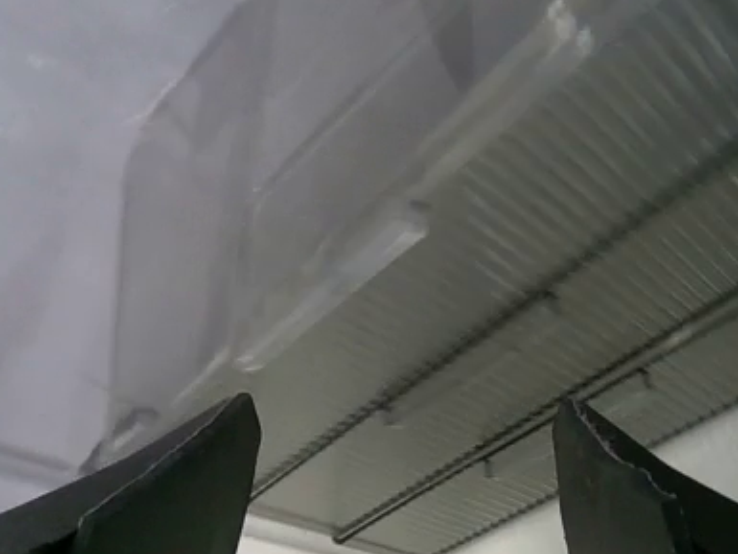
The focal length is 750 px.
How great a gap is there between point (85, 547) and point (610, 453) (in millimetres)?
71

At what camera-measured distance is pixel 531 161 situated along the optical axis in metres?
0.178

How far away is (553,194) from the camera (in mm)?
184

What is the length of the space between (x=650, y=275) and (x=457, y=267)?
0.055 metres

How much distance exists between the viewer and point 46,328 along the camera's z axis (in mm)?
595

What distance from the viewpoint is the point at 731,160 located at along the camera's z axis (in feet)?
0.594

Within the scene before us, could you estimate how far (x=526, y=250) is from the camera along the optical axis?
19.7 centimetres

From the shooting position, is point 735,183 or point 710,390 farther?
point 710,390

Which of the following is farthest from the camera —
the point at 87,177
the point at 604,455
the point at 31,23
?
the point at 87,177

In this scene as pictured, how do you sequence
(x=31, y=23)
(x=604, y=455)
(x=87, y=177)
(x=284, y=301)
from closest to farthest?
1. (x=604, y=455)
2. (x=284, y=301)
3. (x=31, y=23)
4. (x=87, y=177)

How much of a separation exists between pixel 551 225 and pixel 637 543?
0.114m

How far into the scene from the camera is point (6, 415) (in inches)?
25.42

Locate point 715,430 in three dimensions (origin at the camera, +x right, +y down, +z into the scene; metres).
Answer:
(0.127, 0.056, 0.261)

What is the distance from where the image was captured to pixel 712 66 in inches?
6.50

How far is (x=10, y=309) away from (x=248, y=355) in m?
0.429

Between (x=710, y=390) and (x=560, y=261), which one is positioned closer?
(x=560, y=261)

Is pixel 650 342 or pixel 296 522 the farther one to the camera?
pixel 296 522

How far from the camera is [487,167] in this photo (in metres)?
0.179

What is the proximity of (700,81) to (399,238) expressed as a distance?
0.079 meters

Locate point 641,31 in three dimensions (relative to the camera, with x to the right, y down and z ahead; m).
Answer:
(0.059, -0.053, 0.162)

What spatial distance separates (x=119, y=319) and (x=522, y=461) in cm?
17.4

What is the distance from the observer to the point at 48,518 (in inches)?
3.44

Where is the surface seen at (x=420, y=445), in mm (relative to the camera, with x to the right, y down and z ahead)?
(19, 60, 263)
